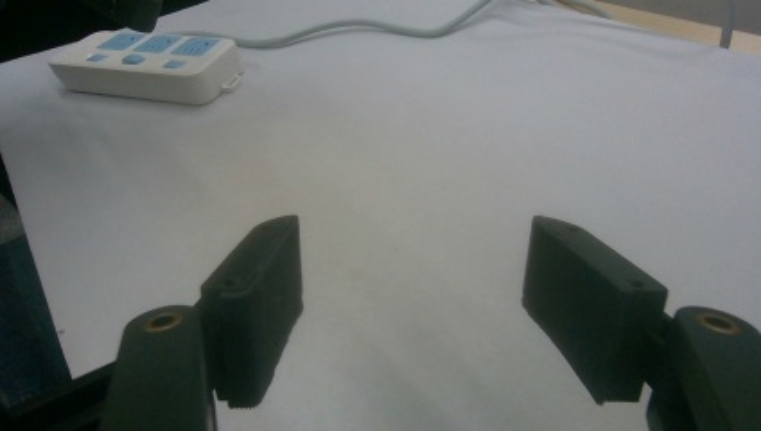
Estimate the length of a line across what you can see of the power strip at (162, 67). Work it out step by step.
True span ≈ 16.8 cm
Edges: (51, 59), (241, 73)
Span in the image = √((241 - 51)² + (73 - 59)²) = 191 px
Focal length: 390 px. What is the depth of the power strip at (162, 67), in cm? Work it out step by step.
Depth = focal length · true span / span in the image = 390 · 16.8 / 191 = 34.3 cm
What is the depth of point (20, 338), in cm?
19.6
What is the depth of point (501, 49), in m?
0.362
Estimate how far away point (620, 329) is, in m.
0.070
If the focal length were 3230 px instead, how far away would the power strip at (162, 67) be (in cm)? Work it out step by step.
Depth = focal length · true span / span in the image = 3230 · 16.8 / 191 = 284.1 cm
